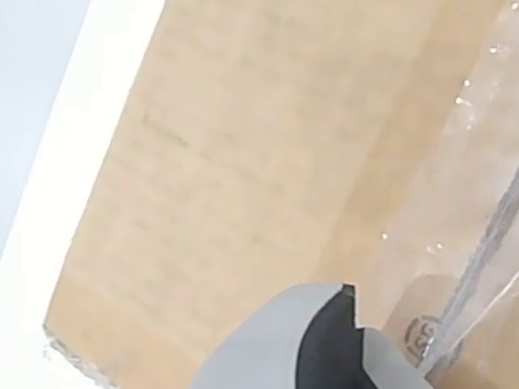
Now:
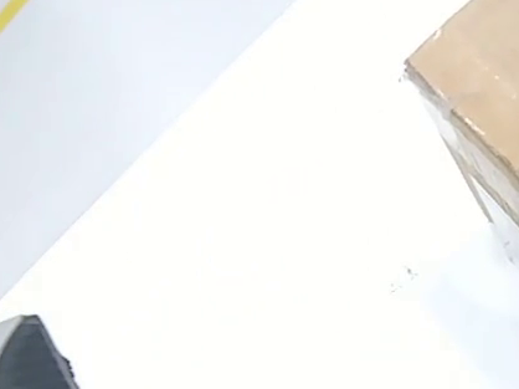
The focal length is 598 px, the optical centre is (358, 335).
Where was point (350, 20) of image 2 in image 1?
[96, 163]
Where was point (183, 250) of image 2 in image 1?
out of view
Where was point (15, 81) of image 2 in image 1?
out of view
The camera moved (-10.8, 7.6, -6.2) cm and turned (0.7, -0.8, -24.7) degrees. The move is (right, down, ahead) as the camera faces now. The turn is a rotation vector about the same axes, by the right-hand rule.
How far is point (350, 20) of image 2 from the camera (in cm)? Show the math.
Match in image 1: (96, 163)
Lens distortion: too large to triangulate
Depth ≈ 48.6 cm
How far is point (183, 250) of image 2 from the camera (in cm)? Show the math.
Match in image 1: out of view, so can't triangulate
Depth ≈ 50.0 cm
